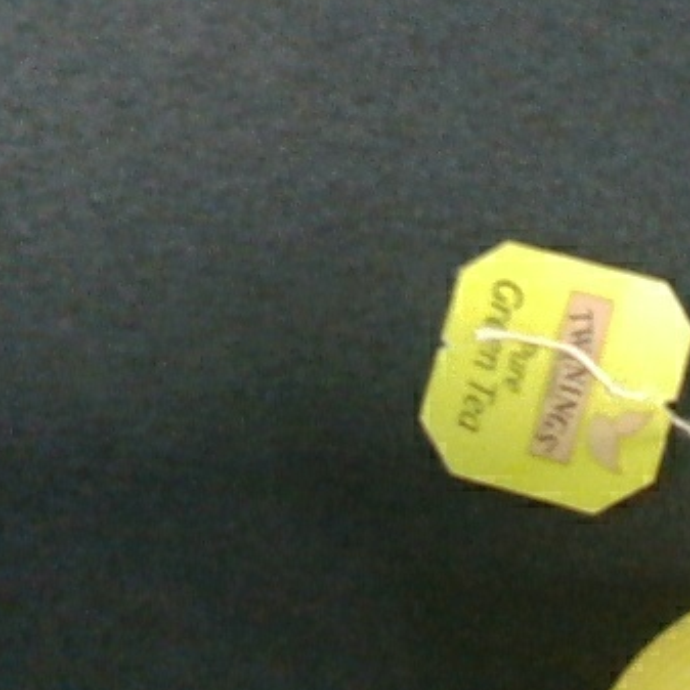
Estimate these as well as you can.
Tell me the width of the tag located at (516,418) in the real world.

2.7 centimeters

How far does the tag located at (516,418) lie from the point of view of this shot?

14.7 centimeters

